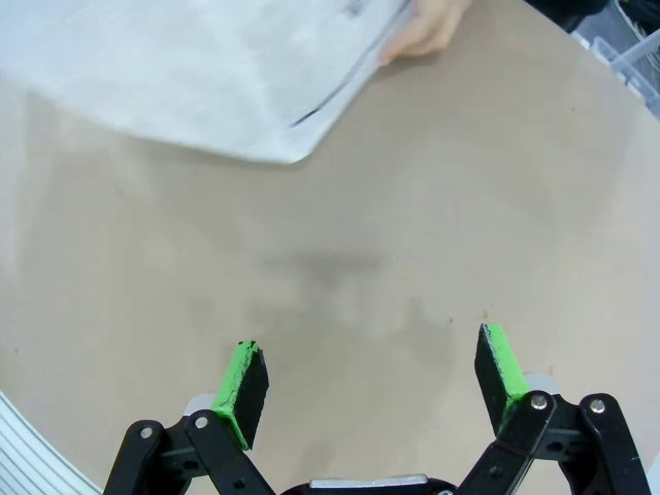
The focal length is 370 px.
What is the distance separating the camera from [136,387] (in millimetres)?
223

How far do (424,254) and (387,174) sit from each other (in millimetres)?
64

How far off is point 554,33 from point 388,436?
0.439 m

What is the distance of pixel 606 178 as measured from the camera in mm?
300

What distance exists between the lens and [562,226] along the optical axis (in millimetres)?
283

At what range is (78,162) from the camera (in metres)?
0.239

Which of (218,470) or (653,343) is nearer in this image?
(218,470)

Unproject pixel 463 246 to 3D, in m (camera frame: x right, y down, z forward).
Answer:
(0.095, -0.005, 0.267)

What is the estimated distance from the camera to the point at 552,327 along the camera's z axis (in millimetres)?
267

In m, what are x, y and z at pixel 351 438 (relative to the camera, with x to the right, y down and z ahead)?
(0.010, 0.127, 0.235)

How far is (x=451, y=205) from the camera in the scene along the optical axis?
27.1 cm

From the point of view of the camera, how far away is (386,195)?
0.869ft

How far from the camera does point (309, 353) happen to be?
241 mm

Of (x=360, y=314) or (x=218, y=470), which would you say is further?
(x=360, y=314)

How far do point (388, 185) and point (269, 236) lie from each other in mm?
92

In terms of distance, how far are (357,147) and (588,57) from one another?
0.322 meters

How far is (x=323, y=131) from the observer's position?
0.873 feet

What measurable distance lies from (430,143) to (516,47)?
16.6 cm

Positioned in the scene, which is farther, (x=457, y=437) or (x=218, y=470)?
(x=457, y=437)

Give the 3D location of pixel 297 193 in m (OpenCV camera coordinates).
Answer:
(-0.027, -0.042, 0.257)

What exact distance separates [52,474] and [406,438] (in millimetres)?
288
